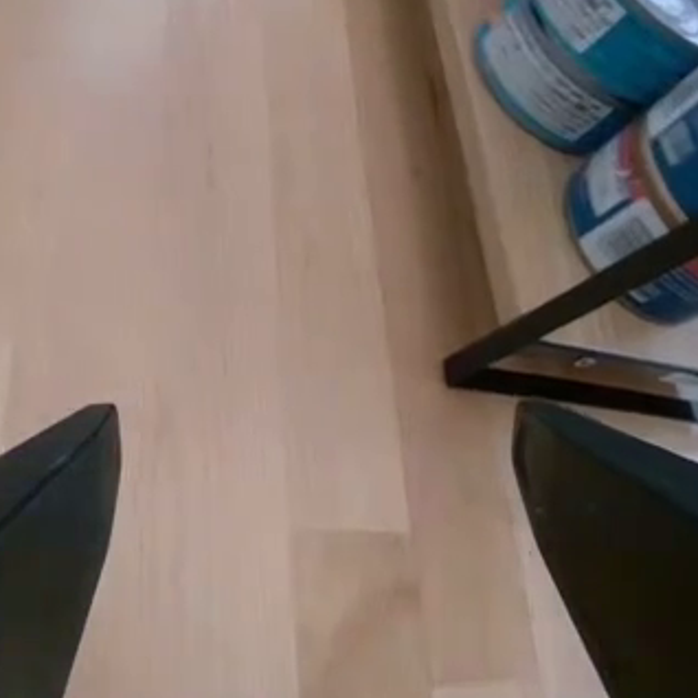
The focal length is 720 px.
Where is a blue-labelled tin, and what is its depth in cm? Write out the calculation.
Location: (554, 102)
Edges: (511, 116), (569, 59)
Size in pixels = √((569 − 511)² + (116 − 59)²) = 81 px
True size ≈ 3.1 cm
Distance from the camera = focal length × true size ÷ size in pixels = 720 × 3.1 ÷ 81 = 27.6 cm
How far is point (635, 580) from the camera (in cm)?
7.8
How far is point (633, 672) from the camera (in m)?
0.079
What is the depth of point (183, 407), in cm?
23.5
